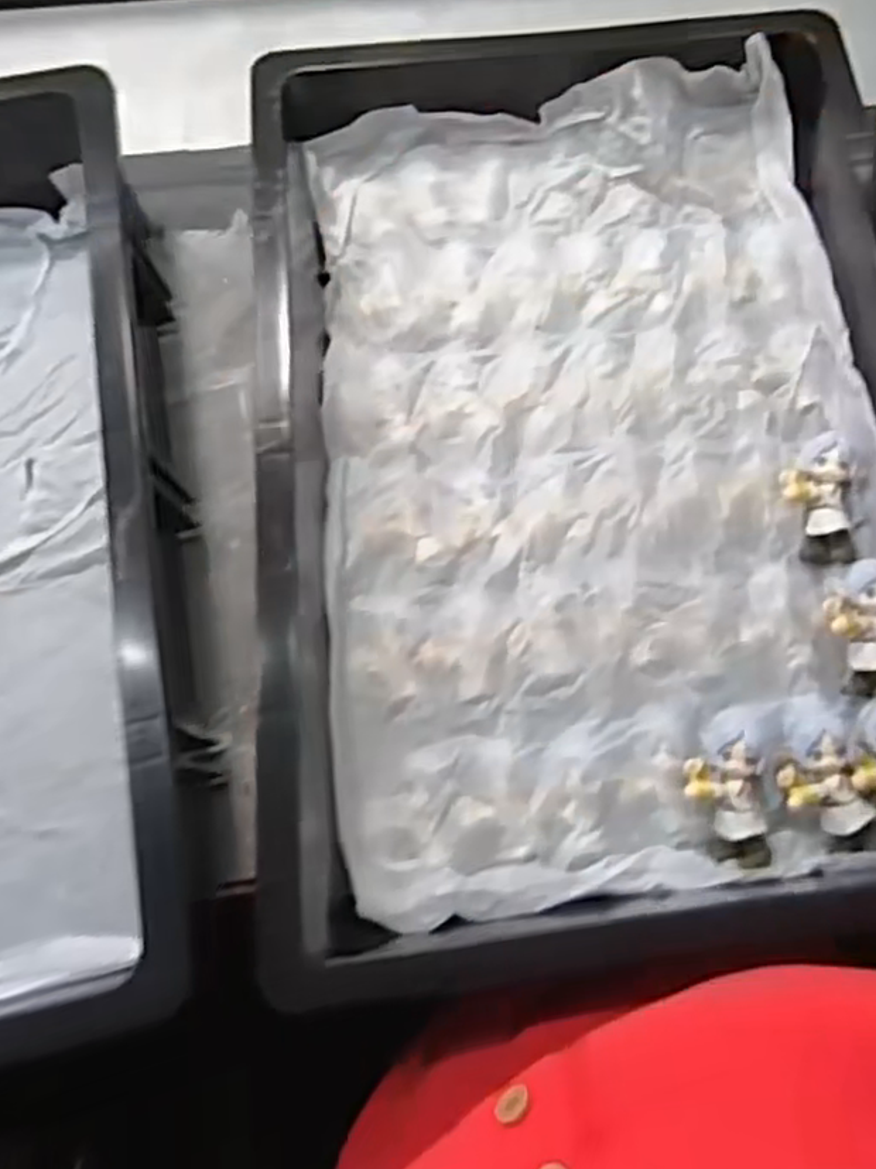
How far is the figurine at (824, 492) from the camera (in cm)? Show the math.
Opposite edges: (814, 439), (822, 565)
Actual span ≈ 6.1 cm
Span in pixels = sqrt((822 - 814)^2 + (565 - 439)^2) = 126 px
Focal length ≈ 890 px
Distance from the camera = focal length * actual span / span in pixels = 890 * 6.1 / 126 = 43.1 cm
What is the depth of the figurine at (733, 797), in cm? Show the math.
Opposite edges: (741, 706), (746, 869)
Actual span ≈ 7.0 cm
Span in pixels = sqrt((746 - 741)^2 + (869 - 706)^2) = 163 px
Distance from the camera = focal length * actual span / span in pixels = 890 * 7.0 / 163 = 38.2 cm
